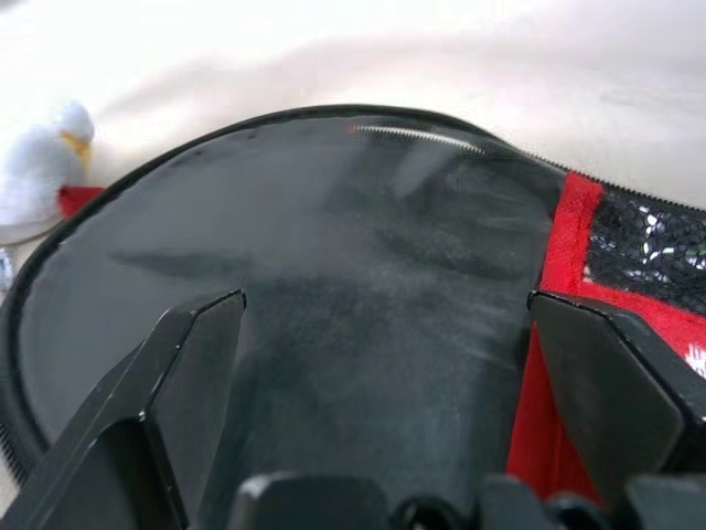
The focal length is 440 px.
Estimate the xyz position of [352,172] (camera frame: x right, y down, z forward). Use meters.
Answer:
(0.000, -0.034, 0.157)

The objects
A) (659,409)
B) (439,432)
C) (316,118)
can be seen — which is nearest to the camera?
(659,409)

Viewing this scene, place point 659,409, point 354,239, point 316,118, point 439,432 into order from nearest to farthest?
point 659,409 → point 439,432 → point 354,239 → point 316,118

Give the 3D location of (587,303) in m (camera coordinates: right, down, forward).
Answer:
(0.044, 0.007, 0.082)

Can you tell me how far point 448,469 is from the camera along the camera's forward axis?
0.296ft

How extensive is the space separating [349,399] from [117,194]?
0.401ft

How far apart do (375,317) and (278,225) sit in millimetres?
49

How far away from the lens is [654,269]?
11.2cm

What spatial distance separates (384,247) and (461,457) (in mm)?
63

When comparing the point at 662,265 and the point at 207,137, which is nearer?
the point at 662,265

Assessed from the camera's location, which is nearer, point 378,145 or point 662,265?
point 662,265

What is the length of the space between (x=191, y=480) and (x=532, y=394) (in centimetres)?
7.2

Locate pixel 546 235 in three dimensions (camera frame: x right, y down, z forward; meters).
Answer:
(0.056, -0.009, 0.125)

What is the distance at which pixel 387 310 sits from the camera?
4.63 inches

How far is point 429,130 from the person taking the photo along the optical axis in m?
0.168

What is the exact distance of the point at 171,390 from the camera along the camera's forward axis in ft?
0.207

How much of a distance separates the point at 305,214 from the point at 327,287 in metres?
0.032

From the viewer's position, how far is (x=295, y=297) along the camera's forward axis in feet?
0.403

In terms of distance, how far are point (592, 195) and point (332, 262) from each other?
0.085 meters

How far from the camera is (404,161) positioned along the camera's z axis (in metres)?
0.157

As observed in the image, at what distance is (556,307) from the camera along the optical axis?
0.089 metres

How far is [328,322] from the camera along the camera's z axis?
0.116 m

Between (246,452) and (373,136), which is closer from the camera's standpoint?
(246,452)
